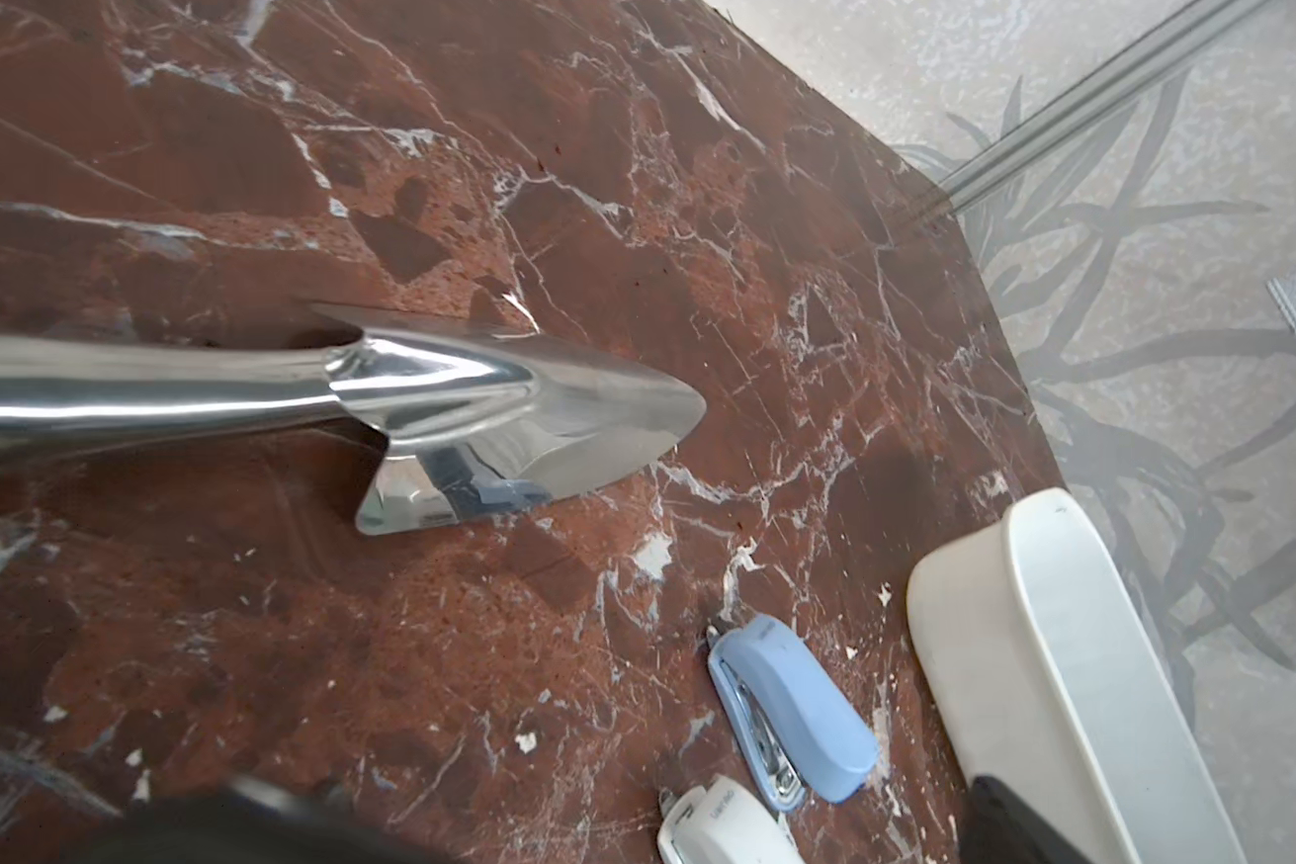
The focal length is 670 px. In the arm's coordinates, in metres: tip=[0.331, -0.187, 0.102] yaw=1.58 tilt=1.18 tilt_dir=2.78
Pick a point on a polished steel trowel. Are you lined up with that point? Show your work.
Polished steel trowel: pixel (512, 421)
Where the gripper would land, going straight down: (384, 854)
Offset right in the picture: about 0.007 m
Offset up in the picture: about 0.102 m
Picture right, in the arm's axes = (cos(yaw), sin(yaw)) = (cos(1.58), sin(1.58)) = (-0.009, 1.000)
Picture up, in the arm's axes = (-sin(yaw), cos(yaw)) = (-1.000, -0.009)
Move = offset right * picture right + offset up * picture up = 0.007 * (-0.009, 1.000) + 0.102 * (-1.000, -0.009) = (-0.102, 0.006) m
Goal = tip + move = (0.331, -0.187) + (-0.102, 0.006) = (0.229, -0.181) m
Distance to move = sqrt((-0.102)^2 + 0.006^2) = 0.102 m
Lined up (within 0.02 m)? 0.102 >= 0.02, so no
